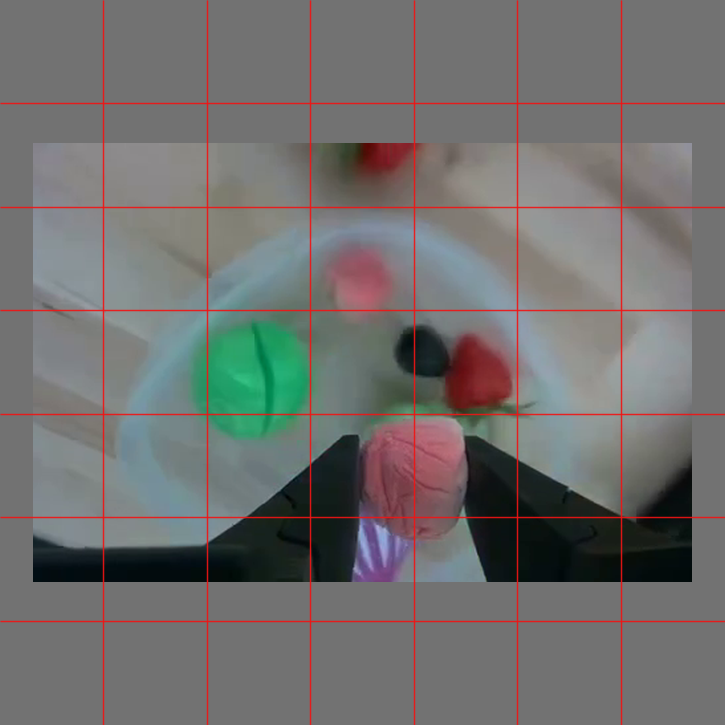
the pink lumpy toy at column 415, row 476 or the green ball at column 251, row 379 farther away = green ball
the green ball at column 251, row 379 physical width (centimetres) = 5
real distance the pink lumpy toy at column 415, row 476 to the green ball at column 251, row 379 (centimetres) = 10
